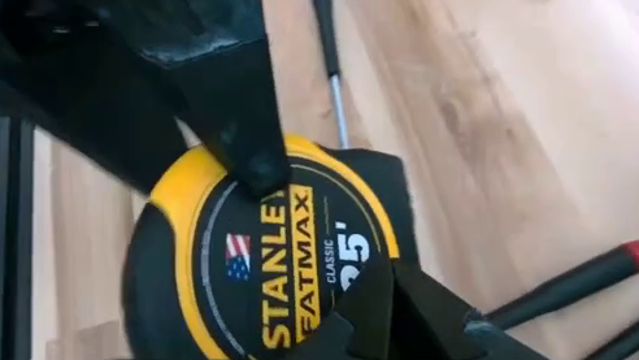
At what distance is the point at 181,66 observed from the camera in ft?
0.291

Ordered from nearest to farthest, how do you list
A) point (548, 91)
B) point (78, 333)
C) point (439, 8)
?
point (78, 333)
point (548, 91)
point (439, 8)

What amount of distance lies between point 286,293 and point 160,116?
0.255ft

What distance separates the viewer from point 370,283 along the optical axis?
0.086 metres

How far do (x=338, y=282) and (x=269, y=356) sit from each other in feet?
0.072

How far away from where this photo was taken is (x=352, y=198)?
0.107 metres

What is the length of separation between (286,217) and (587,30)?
24.2cm

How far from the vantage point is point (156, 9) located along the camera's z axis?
0.086 m

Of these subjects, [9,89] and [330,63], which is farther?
[330,63]

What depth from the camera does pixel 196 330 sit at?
0.276 feet

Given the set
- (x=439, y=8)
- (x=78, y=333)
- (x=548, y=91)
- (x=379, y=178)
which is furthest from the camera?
(x=439, y=8)

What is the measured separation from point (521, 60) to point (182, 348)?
0.778 feet

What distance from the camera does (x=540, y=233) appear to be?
7.70 inches

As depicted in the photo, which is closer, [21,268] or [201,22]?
[201,22]

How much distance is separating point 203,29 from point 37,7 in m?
0.068

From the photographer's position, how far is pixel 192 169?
3.90 inches

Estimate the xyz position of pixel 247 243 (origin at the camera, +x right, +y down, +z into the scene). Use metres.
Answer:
(-0.016, 0.014, 0.094)

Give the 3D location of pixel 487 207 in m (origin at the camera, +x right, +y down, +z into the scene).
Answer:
(0.085, 0.014, 0.204)

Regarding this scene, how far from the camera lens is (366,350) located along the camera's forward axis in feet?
0.194

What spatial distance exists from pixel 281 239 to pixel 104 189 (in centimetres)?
17.2

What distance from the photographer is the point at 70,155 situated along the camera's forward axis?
0.244 metres

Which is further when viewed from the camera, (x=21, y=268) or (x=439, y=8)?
(x=439, y=8)

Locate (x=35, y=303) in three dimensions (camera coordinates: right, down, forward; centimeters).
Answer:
(-13.7, 6.0, 20.9)
